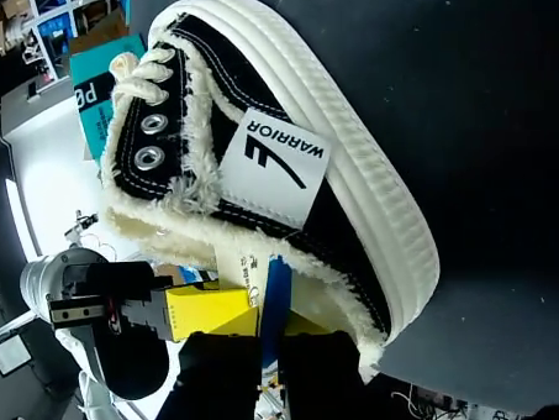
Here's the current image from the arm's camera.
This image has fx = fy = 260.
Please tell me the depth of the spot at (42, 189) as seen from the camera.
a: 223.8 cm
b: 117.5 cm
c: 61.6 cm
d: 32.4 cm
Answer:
a: 223.8 cm
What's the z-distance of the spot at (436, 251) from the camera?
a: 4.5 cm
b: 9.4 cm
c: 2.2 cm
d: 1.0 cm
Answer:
b: 9.4 cm
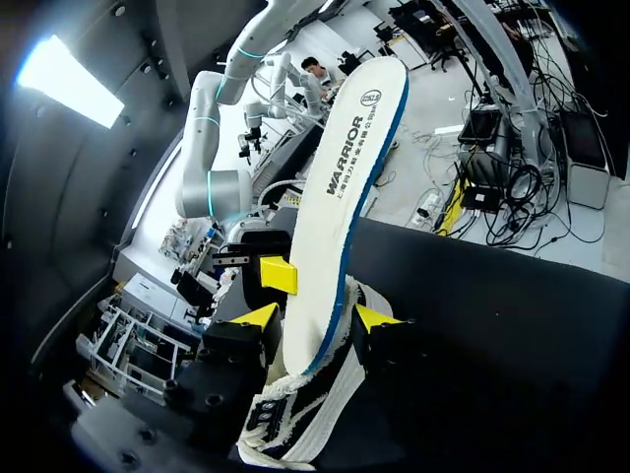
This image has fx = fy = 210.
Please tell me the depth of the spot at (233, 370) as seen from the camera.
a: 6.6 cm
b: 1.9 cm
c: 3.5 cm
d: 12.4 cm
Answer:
a: 6.6 cm
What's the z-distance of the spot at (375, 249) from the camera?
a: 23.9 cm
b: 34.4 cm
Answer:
a: 23.9 cm
